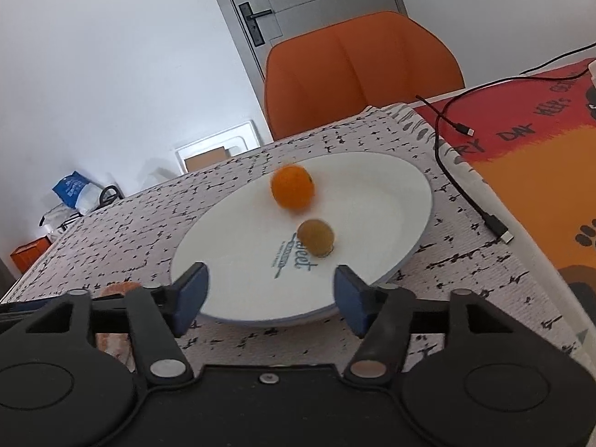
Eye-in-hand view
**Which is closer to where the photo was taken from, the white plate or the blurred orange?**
white plate

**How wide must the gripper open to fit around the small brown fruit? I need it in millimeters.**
32

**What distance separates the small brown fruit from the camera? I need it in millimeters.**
249

